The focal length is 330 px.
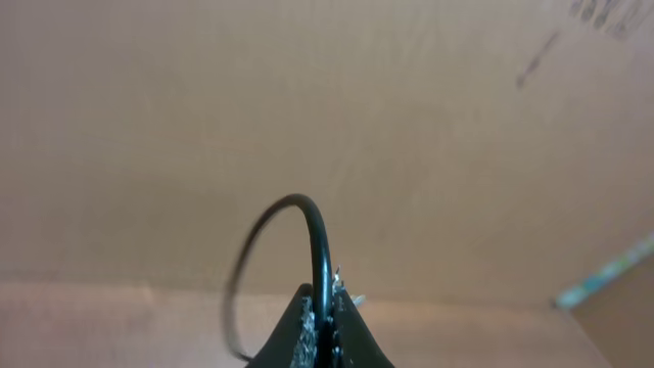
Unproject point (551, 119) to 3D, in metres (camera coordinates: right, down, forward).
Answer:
(0.357, -0.105, 0.527)

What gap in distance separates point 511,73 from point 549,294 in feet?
2.427

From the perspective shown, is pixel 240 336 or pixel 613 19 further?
pixel 240 336

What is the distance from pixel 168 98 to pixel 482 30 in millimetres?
398

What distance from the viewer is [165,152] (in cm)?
43.5

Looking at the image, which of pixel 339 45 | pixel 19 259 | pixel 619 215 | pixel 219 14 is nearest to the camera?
pixel 219 14

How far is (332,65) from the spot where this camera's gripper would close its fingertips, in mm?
363

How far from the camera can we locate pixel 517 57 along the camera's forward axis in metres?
0.448

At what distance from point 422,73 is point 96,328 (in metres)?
0.607

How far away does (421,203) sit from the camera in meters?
0.592

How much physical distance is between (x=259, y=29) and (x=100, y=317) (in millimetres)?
495

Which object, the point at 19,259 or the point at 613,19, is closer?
the point at 613,19

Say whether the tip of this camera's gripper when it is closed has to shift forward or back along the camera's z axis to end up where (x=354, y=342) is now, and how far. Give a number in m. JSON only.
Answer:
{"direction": "back", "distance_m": 0.034}

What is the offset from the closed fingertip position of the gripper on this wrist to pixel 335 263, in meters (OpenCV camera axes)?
(0.015, 0.118, 0.550)

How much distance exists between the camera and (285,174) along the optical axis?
49.6 centimetres

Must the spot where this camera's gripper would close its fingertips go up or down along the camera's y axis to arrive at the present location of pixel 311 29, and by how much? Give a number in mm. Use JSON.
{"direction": "up", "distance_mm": 213}

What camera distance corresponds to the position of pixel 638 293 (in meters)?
0.842

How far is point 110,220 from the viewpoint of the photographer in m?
0.482

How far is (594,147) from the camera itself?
1.923 feet

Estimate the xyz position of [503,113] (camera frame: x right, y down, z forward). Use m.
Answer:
(0.267, -0.108, 0.503)

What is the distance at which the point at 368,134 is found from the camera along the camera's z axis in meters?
0.480

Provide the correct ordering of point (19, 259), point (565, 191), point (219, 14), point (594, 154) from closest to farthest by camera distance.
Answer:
1. point (219, 14)
2. point (19, 259)
3. point (594, 154)
4. point (565, 191)

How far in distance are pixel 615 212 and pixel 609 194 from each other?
0.080 m

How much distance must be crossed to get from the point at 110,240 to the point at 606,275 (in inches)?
46.80

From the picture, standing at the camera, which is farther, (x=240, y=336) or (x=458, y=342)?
(x=458, y=342)

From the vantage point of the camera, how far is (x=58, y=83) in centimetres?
36.1

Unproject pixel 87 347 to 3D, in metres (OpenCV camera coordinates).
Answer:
(-0.352, 0.237, 0.479)
